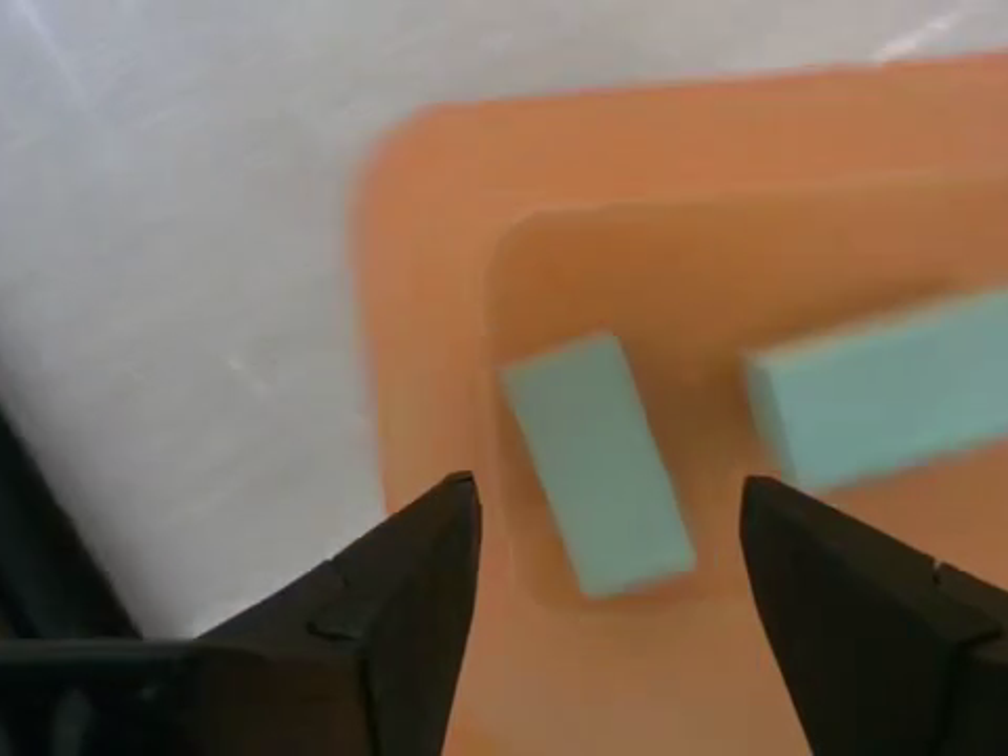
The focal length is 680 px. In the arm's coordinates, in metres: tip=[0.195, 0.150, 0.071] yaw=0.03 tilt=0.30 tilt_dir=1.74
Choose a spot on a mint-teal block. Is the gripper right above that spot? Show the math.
Mint-teal block: pixel (572, 391)
Where the gripper would land: (605, 454)
Error right in the picture: about -0.008 m
Error up in the picture: about 0.014 m
Picture right, in the arm's axes = (cos(yaw), sin(yaw)) = (cos(0.03), sin(0.03)) = (1.000, 0.030)
Picture up, in the arm's axes = (-sin(yaw), cos(yaw)) = (-0.030, 1.000)
Move = error right * picture right + error up * picture up = -0.008 * (1.000, 0.030) + 0.014 * (-0.030, 1.000) = (-0.008, 0.014) m
Goal = tip + move = (0.195, 0.150) + (-0.008, 0.014) = (0.187, 0.164) m
Length of the move = sqrt((-0.008)^2 + 0.014^2) = 0.016 m
Lined up (within 0.02 m)? 0.016 < 0.02, so yes
